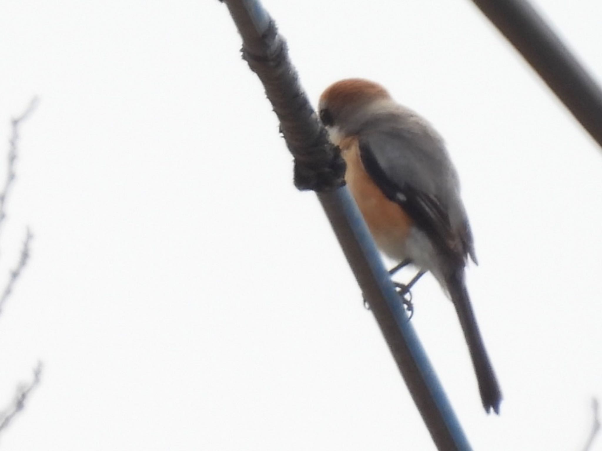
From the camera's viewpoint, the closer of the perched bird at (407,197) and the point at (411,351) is the point at (411,351).
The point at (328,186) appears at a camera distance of 0.397 meters.
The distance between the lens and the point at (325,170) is 0.396 meters.
